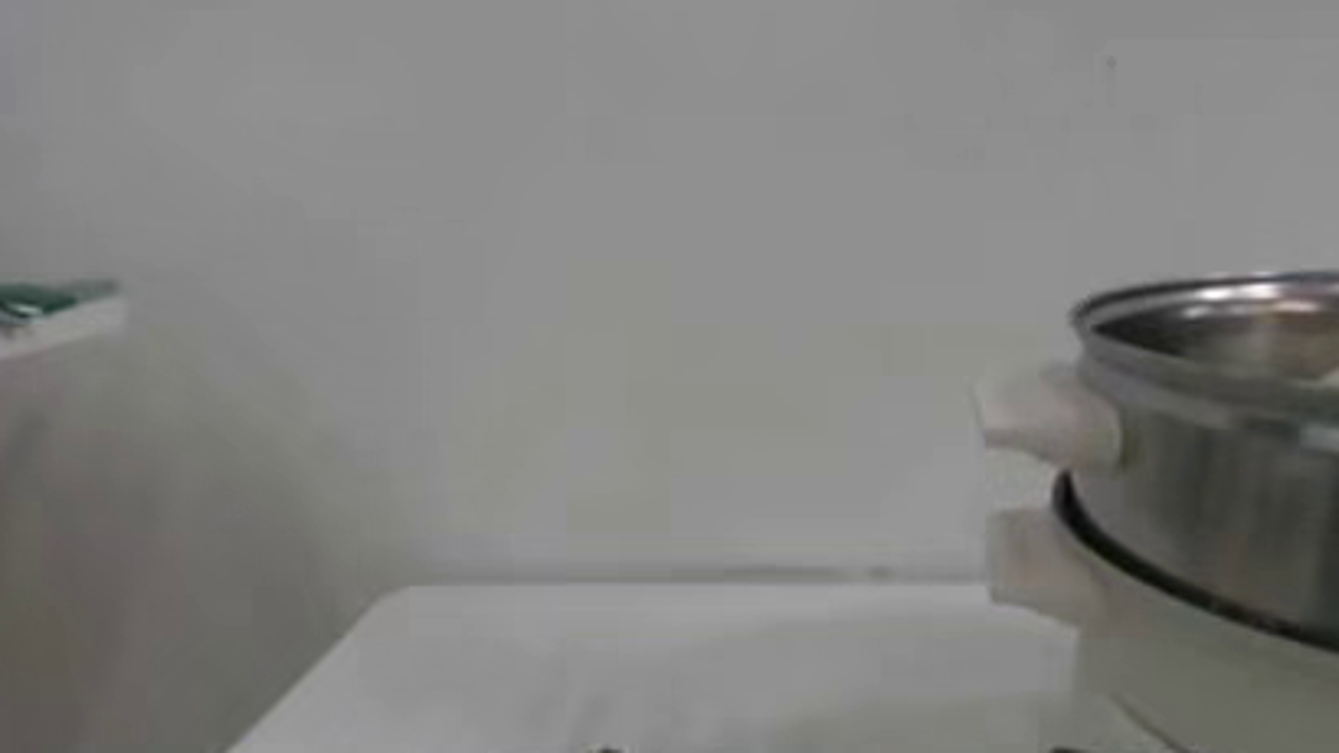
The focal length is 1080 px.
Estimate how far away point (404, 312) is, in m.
0.693
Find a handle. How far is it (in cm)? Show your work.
Position in the image: (1049, 417)
Edges: (980, 415), (1118, 415)
Span in pixels = 1118 - 980 = 138 px
Real span ≈ 4.6 cm
Depth = focal length * real span / span in pixels = 1080 * 4.6 / 138 = 36.0 cm
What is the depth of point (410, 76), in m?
0.645
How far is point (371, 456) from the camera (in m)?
0.726
